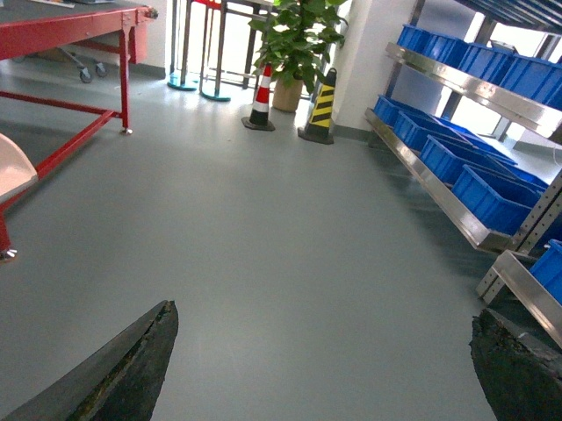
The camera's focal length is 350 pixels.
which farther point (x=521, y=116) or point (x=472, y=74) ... Point (x=472, y=74)
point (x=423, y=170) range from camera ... 2.28 metres
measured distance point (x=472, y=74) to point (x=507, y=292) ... 1.22 metres
